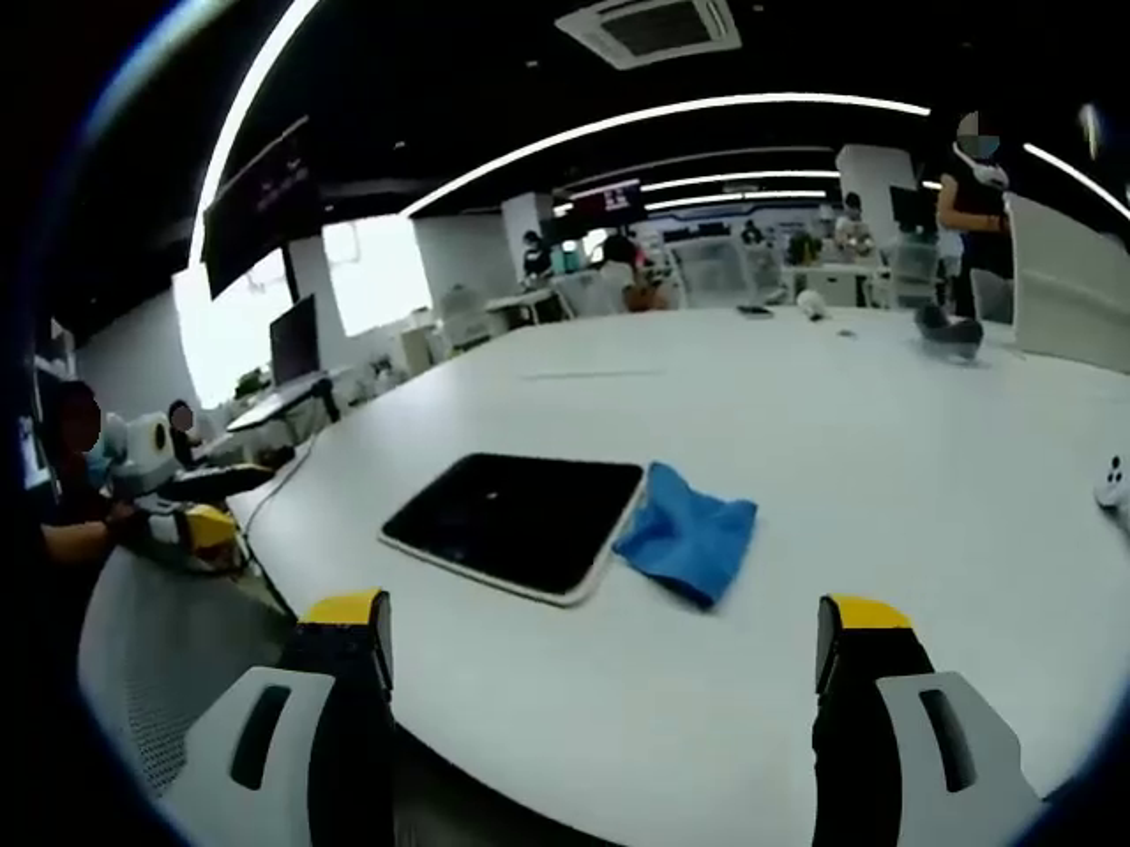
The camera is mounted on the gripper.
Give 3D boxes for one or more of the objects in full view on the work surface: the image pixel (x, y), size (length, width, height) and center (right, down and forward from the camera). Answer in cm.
blue cloth: [693, 542]; [8.6, 8.2, 3.0]; [7.6, 7.5, 22.8] cm

